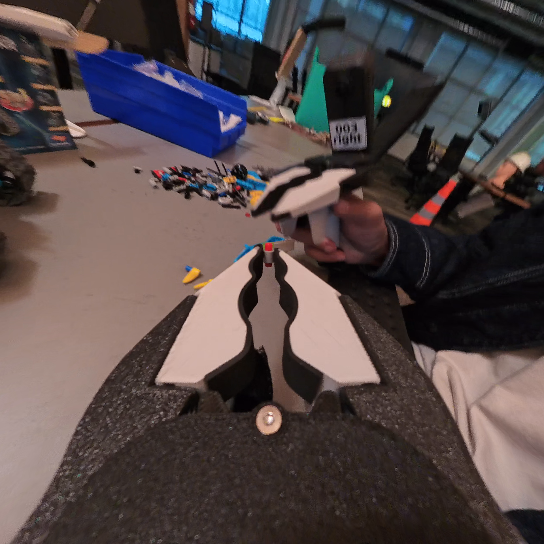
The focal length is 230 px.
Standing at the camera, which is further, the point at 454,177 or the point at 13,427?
the point at 454,177

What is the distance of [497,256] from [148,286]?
1.294 feet

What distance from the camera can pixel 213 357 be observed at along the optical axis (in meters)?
0.069

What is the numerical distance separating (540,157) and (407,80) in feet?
9.563

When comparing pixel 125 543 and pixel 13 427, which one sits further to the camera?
pixel 13 427

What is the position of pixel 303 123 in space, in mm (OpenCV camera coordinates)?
(174, -811, 1249)

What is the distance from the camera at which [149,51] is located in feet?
3.697

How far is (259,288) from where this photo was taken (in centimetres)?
26.6

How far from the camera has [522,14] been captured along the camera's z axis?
352.4cm

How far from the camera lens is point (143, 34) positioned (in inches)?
15.52

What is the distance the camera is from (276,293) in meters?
0.267

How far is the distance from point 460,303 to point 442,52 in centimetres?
709.5

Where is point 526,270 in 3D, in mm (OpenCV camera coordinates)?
(271, -1, 243)

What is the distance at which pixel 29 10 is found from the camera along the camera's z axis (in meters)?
0.262

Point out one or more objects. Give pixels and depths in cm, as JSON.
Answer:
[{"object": "small brick assembly", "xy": [268, 255], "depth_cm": 14.2}, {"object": "blue bin", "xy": [158, 102], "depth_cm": 44.6}, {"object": "grey table", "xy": [102, 265], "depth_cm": 22.0}]

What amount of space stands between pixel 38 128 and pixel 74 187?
0.366 ft

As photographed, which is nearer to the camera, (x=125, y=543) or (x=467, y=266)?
(x=125, y=543)

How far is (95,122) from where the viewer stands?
17.50 inches
